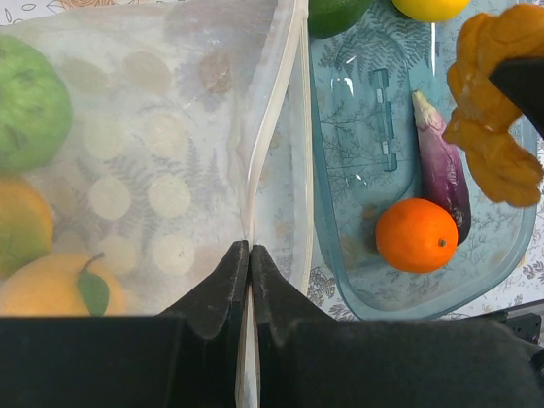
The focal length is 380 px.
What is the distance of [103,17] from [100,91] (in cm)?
5.5

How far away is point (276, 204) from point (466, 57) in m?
0.19

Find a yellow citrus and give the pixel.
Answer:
(47, 286)

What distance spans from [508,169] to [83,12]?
1.017ft

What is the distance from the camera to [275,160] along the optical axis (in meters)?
0.35

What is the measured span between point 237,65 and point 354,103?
0.422ft

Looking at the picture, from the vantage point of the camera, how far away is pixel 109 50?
0.28m

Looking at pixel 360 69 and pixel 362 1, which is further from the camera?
pixel 360 69

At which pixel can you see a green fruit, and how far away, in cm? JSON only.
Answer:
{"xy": [3, 101], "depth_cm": 21.4}

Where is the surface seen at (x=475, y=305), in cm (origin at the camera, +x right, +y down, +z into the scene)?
(27.0, 13.5, 51.4)

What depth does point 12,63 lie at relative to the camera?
217 mm

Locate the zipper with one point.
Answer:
[270,116]

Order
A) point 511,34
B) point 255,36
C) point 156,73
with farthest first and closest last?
point 255,36, point 156,73, point 511,34

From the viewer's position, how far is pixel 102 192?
28.7cm

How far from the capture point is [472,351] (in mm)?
33

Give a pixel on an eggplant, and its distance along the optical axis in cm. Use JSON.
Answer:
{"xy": [440, 164], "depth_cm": 40.5}

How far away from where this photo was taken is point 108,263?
297mm

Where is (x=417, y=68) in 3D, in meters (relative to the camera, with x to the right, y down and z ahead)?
(0.155, -0.145, 0.414)

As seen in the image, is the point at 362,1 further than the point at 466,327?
Yes

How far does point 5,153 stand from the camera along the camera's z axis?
0.722ft

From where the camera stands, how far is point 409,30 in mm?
402
